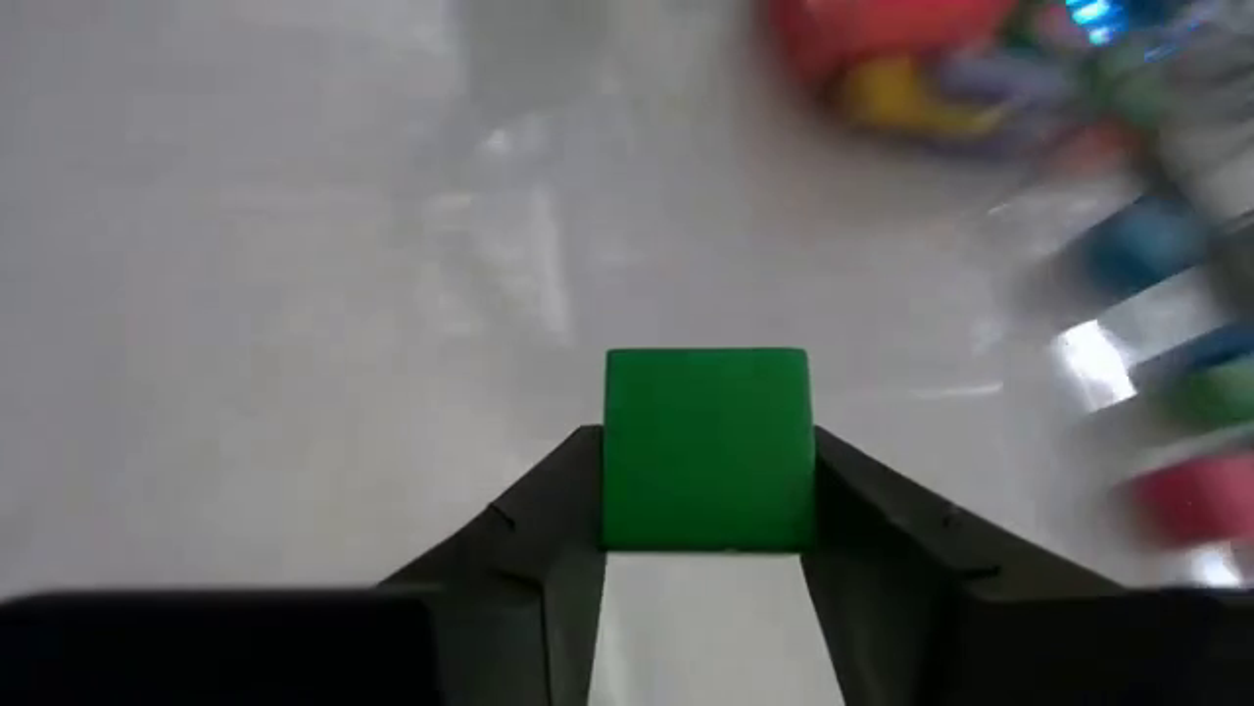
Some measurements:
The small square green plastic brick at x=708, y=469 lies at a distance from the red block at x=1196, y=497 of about 26cm.
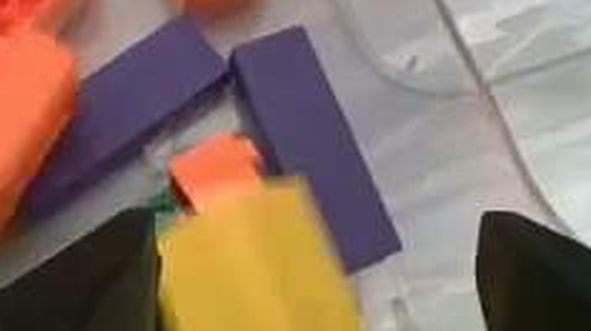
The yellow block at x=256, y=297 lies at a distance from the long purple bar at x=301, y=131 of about 7cm.
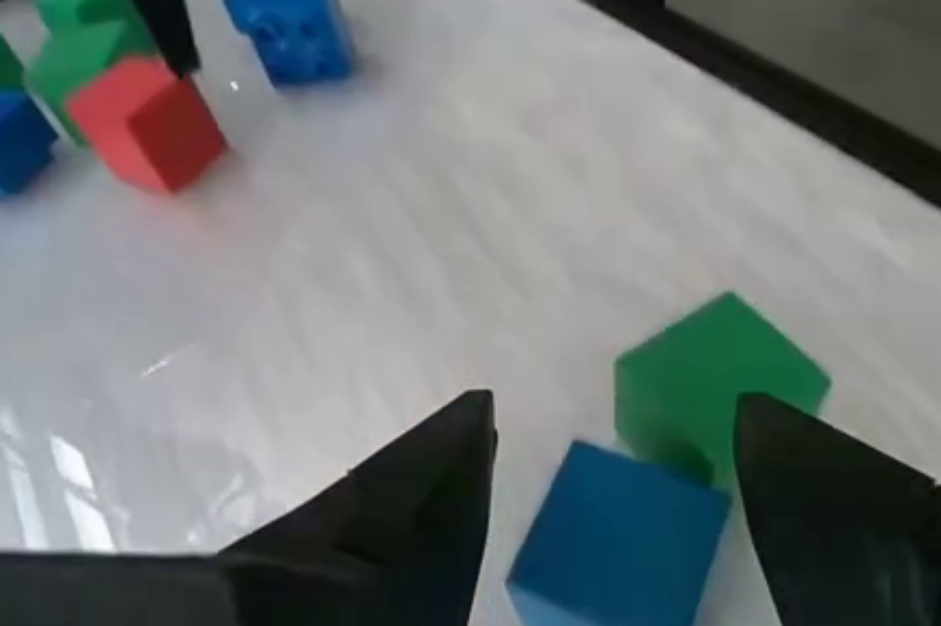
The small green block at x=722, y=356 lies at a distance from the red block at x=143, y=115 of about 19cm.
